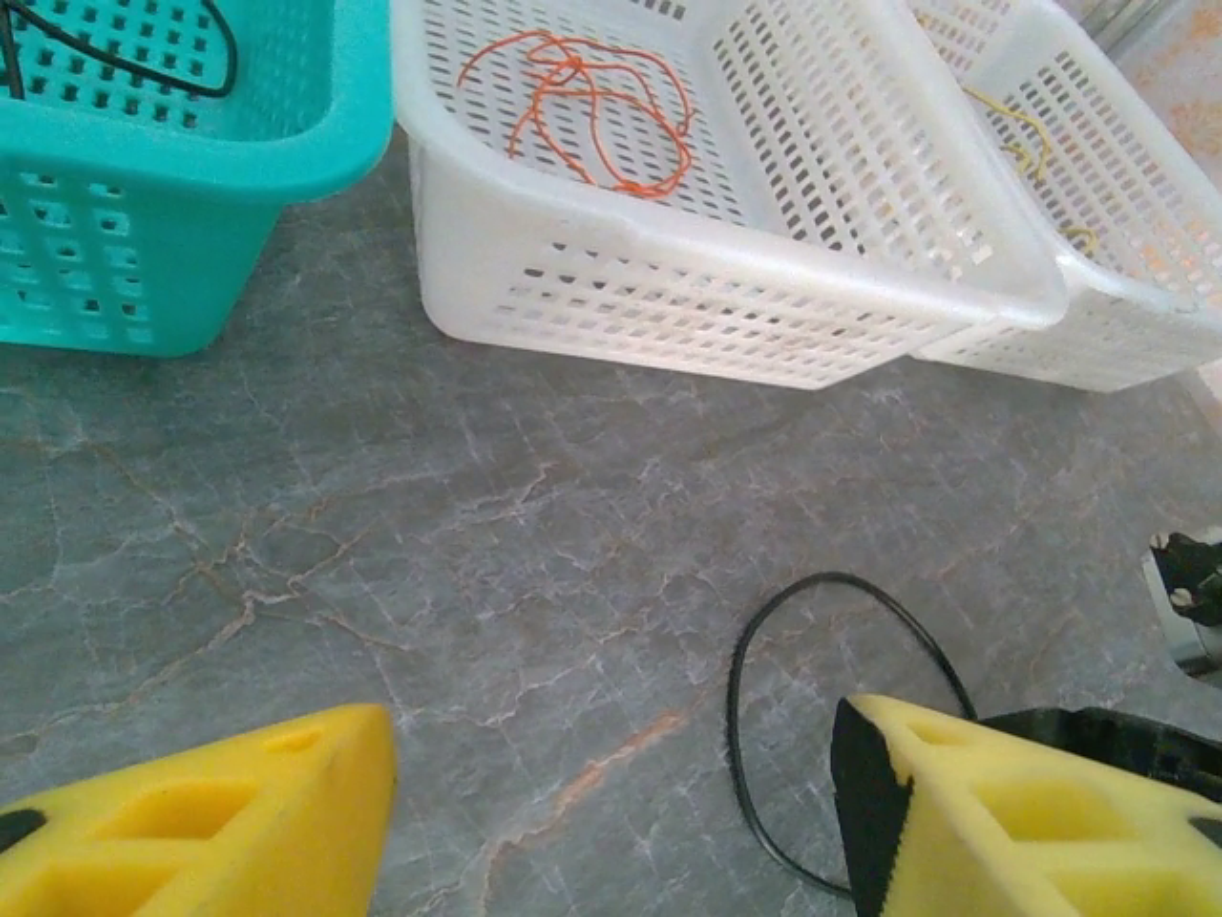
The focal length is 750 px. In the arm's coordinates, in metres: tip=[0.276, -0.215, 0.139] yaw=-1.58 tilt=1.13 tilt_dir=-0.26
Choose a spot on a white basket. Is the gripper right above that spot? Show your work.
White basket: pixel (1142, 319)
Going straight down, the gripper lands at: (377, 862)
Gap right in the picture ≈ 0.295 m
Gap up in the picture ≈ 0.234 m
Picture right, in the arm's axes = (cos(yaw), sin(yaw)) = (cos(-1.58), sin(-1.58)) = (-0.009, -1.000)
Picture up, in the arm's axes = (-sin(yaw), cos(yaw)) = (1.000, -0.009)
Move = gap right × picture right + gap up × picture up = 0.295 × (-0.009, -1.000) + 0.234 × (1.000, -0.009) = (0.231, -0.297) m
Goal = tip + move = (0.276, -0.215) + (0.231, -0.297) = (0.507, -0.512) m
Length of the move = √(0.231² + (-0.297)²) = 0.376 m
Lined up (within 0.02 m)? 0.376 ≥ 0.02, so no
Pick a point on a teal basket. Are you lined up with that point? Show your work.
Teal basket: pixel (111, 230)
Going straight down, the gripper lands at: (377, 862)
Gap right in the picture ≈ -0.093 m
Gap up in the picture ≈ 0.104 m
Picture right, in the arm's axes = (cos(yaw), sin(yaw)) = (cos(-1.58), sin(-1.58)) = (-0.009, -1.000)
Picture up, in the arm's axes = (-sin(yaw), cos(yaw)) = (1.000, -0.009)
Move = gap right × picture right + gap up × picture up = -0.093 × (-0.009, -1.000) + 0.104 × (1.000, -0.009) = (0.105, 0.092) m
Goal = tip + move = (0.276, -0.215) + (0.105, 0.092) = (0.381, -0.123) m
Length of the move = √(0.105² + 0.092²) = 0.140 m
Lined up (within 0.02 m)? 0.140 ≥ 0.02, so no
